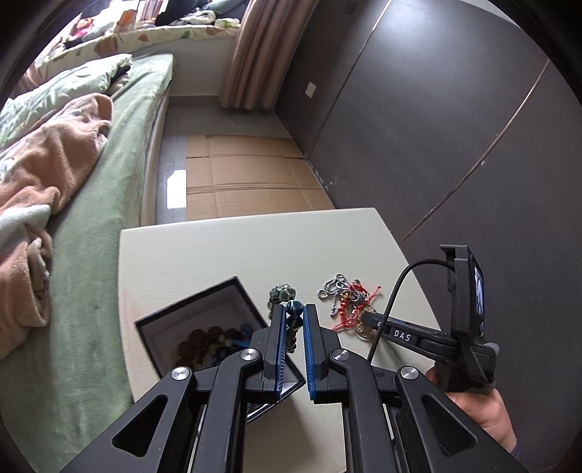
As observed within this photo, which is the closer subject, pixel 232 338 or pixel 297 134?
pixel 232 338

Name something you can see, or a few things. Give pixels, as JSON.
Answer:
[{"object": "bead bracelet", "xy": [291, 317]}]

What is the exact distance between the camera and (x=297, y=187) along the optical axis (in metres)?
1.064

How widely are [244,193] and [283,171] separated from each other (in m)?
0.279

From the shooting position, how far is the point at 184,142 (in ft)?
3.329

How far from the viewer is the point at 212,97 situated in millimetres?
1240

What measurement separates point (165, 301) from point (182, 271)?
4.0cm

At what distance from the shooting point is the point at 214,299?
197 millimetres

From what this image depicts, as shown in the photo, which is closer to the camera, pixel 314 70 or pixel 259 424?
pixel 259 424

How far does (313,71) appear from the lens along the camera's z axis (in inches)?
39.48

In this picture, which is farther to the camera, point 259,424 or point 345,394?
point 259,424

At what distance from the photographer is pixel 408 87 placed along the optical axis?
560mm

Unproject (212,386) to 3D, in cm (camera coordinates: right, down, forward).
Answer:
(-2.7, 4.5, 6.2)

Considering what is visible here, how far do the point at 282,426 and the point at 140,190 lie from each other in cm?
48.2

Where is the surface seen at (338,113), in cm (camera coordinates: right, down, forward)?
(22.0, -67.4, 91.8)

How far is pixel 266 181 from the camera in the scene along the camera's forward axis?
1.022 meters

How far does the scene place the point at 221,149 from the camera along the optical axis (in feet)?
3.485

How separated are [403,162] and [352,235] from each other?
1.720ft
